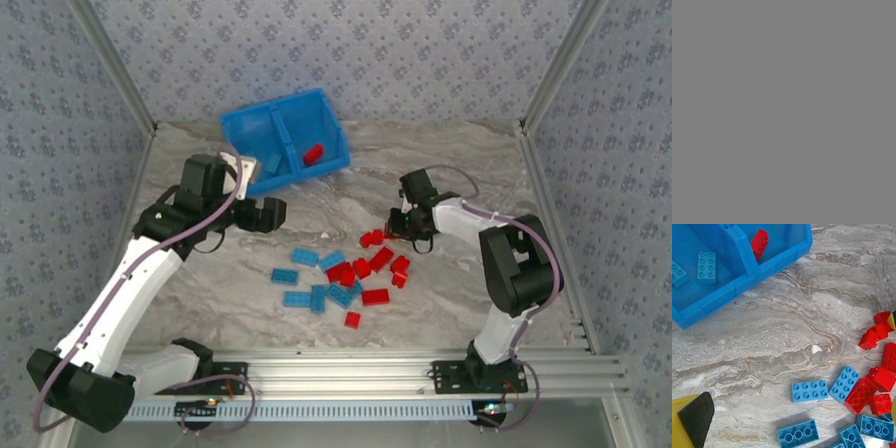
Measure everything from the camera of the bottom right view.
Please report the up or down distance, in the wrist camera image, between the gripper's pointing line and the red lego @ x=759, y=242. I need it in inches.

Up 3.2 in.

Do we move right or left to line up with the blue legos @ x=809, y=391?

Right.

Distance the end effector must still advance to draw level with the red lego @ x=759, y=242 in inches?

Approximately 14.3 in.

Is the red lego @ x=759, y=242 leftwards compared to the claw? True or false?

True.

